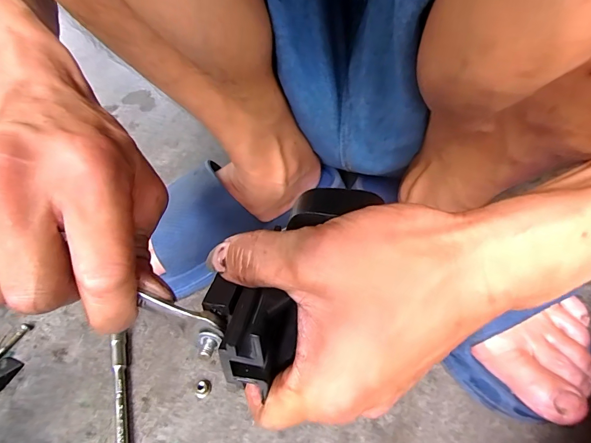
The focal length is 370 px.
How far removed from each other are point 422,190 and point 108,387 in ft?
1.03

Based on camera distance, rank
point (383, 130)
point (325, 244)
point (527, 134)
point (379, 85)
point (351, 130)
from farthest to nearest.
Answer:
point (351, 130) > point (383, 130) > point (379, 85) > point (527, 134) > point (325, 244)

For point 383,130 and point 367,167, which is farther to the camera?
point 367,167

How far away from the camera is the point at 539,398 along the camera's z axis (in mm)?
262

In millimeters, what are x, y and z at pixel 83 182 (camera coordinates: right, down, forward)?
(-78, -14, 130)

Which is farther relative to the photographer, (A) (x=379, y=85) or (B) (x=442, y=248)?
(A) (x=379, y=85)

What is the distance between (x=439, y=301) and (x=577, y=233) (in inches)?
2.05

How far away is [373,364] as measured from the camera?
13.6 centimetres

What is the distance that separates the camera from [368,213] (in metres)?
0.15

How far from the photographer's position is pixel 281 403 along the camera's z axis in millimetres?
148

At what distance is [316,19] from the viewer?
0.740ft

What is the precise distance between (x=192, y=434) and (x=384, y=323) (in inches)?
8.95

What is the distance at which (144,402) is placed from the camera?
11.80 inches

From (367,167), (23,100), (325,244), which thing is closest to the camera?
(325,244)

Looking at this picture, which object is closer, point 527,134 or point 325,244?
point 325,244

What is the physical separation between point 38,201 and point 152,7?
0.345ft

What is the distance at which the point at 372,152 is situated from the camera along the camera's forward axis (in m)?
0.31

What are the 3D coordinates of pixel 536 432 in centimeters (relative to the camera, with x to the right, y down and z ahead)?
(17.3, 15.2, 27.7)

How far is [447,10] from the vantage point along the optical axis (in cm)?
13.6

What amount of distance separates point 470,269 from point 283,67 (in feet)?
0.60

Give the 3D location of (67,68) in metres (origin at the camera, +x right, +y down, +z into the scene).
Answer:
(-0.122, -0.082, 0.189)

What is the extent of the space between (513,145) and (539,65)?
0.08 m

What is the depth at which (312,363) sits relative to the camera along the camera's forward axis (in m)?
0.14
